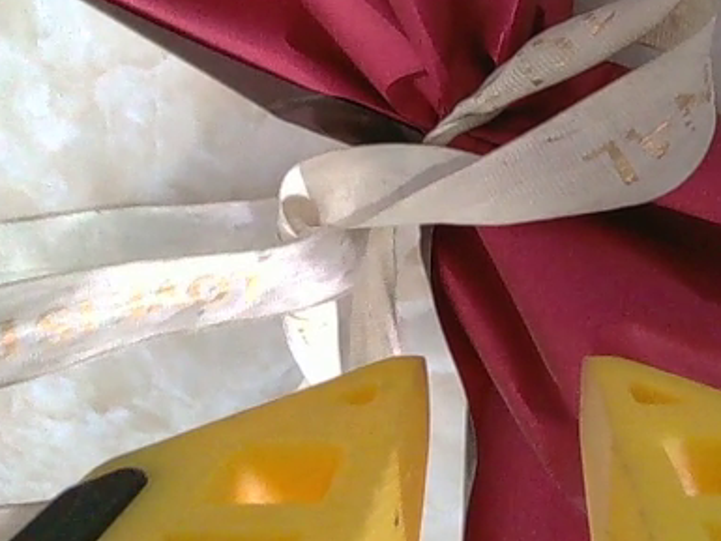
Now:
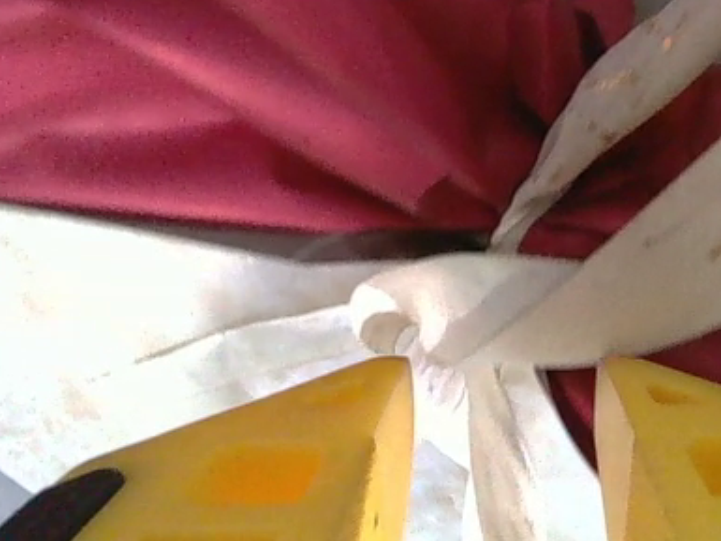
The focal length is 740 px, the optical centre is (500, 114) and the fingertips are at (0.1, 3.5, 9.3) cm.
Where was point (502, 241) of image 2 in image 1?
[434, 139]
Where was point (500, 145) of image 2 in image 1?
[460, 68]
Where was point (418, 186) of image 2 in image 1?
[395, 75]
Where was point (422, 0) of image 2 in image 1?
out of view
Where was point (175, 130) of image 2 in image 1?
out of view
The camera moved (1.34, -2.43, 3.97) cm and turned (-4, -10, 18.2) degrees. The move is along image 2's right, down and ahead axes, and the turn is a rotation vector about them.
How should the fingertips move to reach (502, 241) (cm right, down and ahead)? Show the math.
Same point in image 1: (434, 139)
Lens distortion: small
With the camera's turn undone = (434, 139) rotated by (4, 10, -18.2) degrees = (564, 87)
Disparity in y = 87 - 241 = -154 px
Pixels from centre = 87 - 114 = -27 px
Depth = (focal length * move down - pixels from centre * move ahead) / disparity = (740 * (-2.43) - (-27) * 3.97) / (-154) = (-1798.2 - (-107.19)) / (-154) = -1691.01 / (-154) = 11.0 cm
Right of the camera = (x - centre x) * depth / focal length = (502 - 500) * 11.0 / 740 = 0.0 cm
Down from the camera = (y - centre y) * depth / focal length = (241 - 114) * 11.0 / 740 = 1.9 cm
Offset = (right, down, depth) - fingertips = (0.0, 1.9, 11.0) - (0.1, 3.5, 9.3) = (-0.1, -1.6, 1.7) cm
Is that point where the fingertips would close? no
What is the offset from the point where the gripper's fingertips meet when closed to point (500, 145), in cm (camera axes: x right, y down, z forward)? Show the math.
Same point in image 1: (460, 68)
Lens distortion: small
With the camera's turn undone = (460, 68) rotated by (4, 10, -18.2) degrees = (567, 11)
Disparity in y = 11 - 145 = -134 px
Pixels from centre = 11 - 114 = -103 px
Depth = (focal length * move down - pixels from centre * move ahead) / disparity = (740 * (-2.43) - (-103) * 3.97) / (-134) = (-1798.2 - (-408.91)) / (-134) = -1389.29 / (-134) = 10.4 cm
Right of the camera = (x - centre x) * depth / focal length = (500 - 500) * 10.4 / 740 = 0.0 cm
Down from the camera = (y - centre y) * depth / focal length = (145 - 114) * 10.4 / 740 = 0.4 cm
Offset = (right, down, depth) - fingertips = (0.0, 0.4, 10.4) - (0.1, 3.5, 9.3) = (-0.1, -3.1, 1.1) cm
Is that point where the fingertips would close? no
